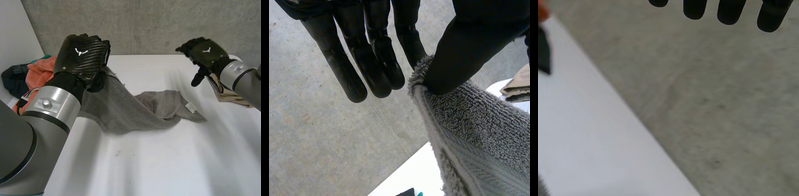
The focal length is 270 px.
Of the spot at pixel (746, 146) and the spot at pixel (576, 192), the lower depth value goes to the spot at pixel (576, 192).
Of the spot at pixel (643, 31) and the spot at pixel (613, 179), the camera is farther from the spot at pixel (643, 31).
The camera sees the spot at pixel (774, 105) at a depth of 534mm.
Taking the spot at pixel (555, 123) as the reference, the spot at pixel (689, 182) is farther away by 185mm.
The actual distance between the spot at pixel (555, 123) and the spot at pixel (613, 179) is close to 126mm.
